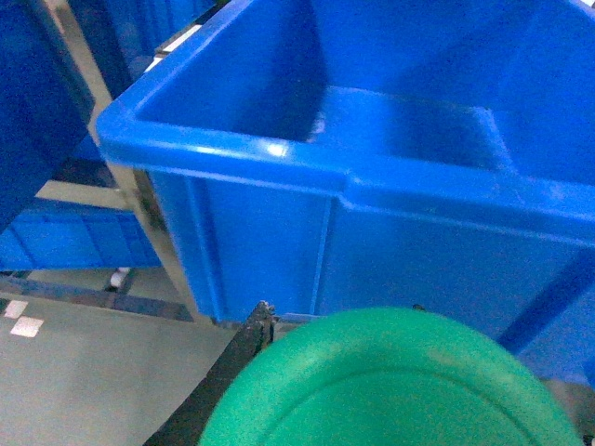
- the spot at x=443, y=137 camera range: 52.1cm.
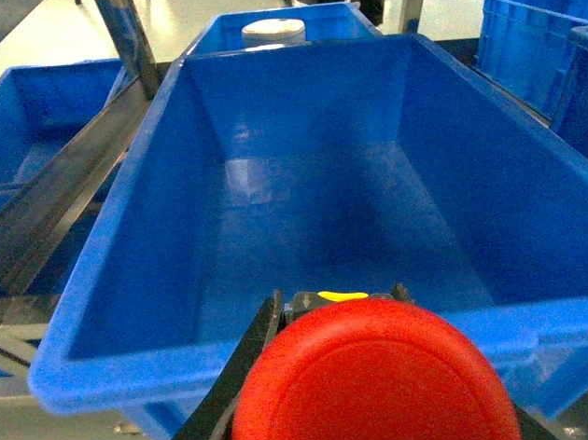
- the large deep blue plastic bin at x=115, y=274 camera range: 23.9cm.
